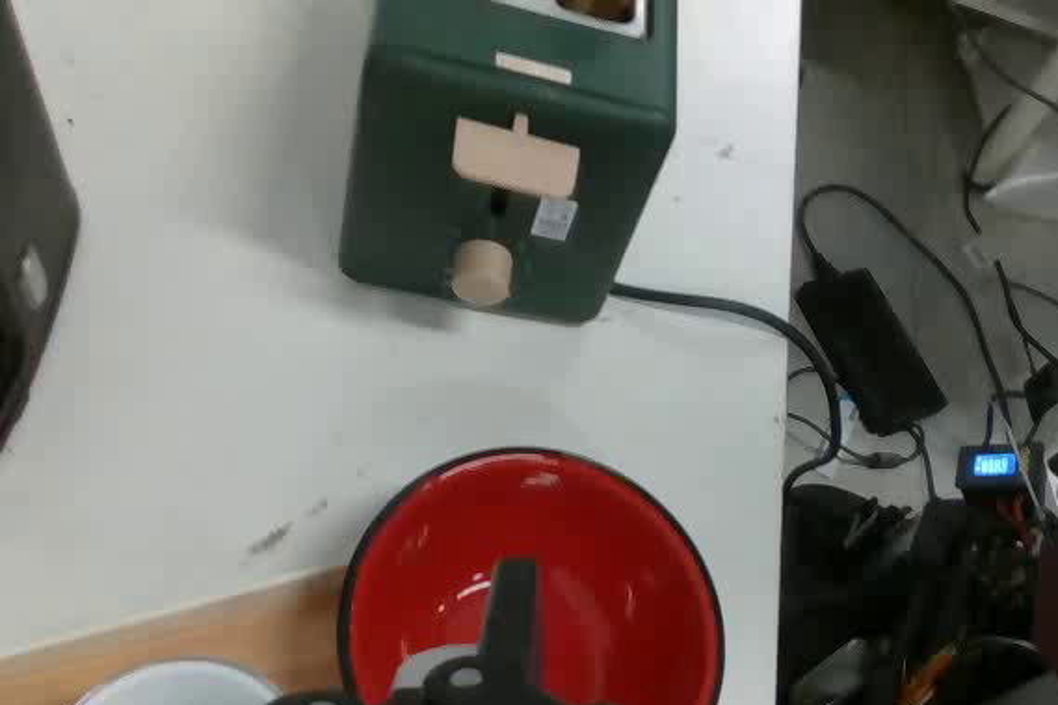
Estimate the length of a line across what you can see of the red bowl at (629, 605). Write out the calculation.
True span ≈ 15.8 cm
Edge pixels: (350, 568), (718, 609)
Span in pixels = √((718 - 350)² + (609 - 568)²) = 370 px
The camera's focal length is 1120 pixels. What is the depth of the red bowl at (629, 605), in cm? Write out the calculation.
Distance from the camera = focal length · true span / span in pixels = 1120 · 15.8 / 370 = 47.8 cm
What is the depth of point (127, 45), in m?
0.593
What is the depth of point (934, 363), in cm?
141.6
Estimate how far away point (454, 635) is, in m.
0.499
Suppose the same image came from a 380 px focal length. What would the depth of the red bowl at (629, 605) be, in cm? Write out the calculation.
Distance from the camera = focal length · true span / span in pixels = 380 · 15.8 / 370 = 16.2 cm
